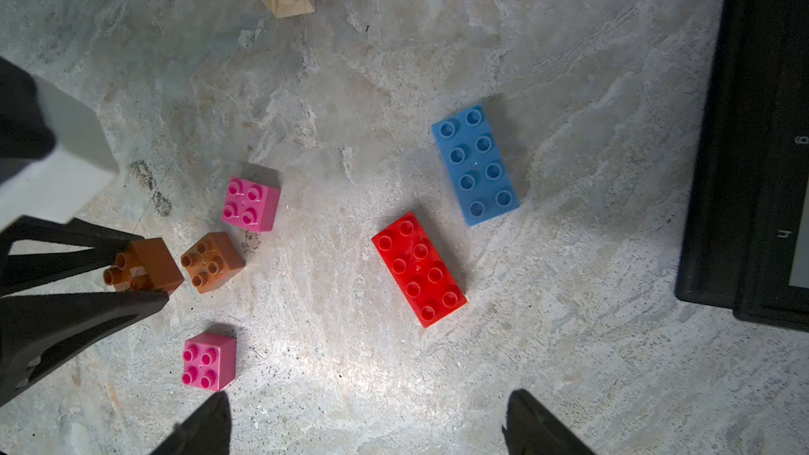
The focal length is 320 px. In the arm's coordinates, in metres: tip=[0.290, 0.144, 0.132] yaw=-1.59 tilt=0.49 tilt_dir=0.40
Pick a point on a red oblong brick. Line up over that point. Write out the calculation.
Red oblong brick: pixel (417, 269)
Spot straight below the gripper: (405, 300)
Gap right in the image ≈ 0.009 m
Gap up in the image ≈ 0.023 m
Image right, in the arm's axes = (cos(yaw), sin(yaw)) = (cos(-1.59), sin(-1.59)) = (-0.019, -1.000)
Image up, in the arm's axes = (-sin(yaw), cos(yaw)) = (1.000, -0.019)
Move = gap right × image right + gap up × image up = 0.009 × (-0.019, -1.000) + 0.023 × (1.000, -0.019) = (0.023, -0.009) m
Target = tip + move = (0.290, 0.144) + (0.023, -0.009) = (0.313, 0.135) m
Length of the move = √(0.023² + (-0.009)²) = 0.025 m
Lined up before moving (within 0.02 m)? 0.025 ≥ 0.02, so no
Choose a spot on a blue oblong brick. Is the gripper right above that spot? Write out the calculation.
Blue oblong brick: pixel (476, 163)
Spot straight below the gripper: (405, 300)
Gap right in the image ≈ 0.042 m
Gap up in the image ≈ 0.084 m
Image right, in the arm's axes = (cos(yaw), sin(yaw)) = (cos(-1.59), sin(-1.59)) = (-0.019, -1.000)
Image up, in the arm's axes = (-sin(yaw), cos(yaw)) = (1.000, -0.019)
Move = gap right × image right + gap up × image up = 0.042 × (-0.019, -1.000) + 0.084 × (1.000, -0.019) = (0.083, -0.044) m
Target = tip + move = (0.290, 0.144) + (0.083, -0.044) = (0.373, 0.100) m
Length of the move = √(0.083² + (-0.044)²) = 0.094 m
Lined up (within 0.02 m)? 0.094 ≥ 0.02, so no
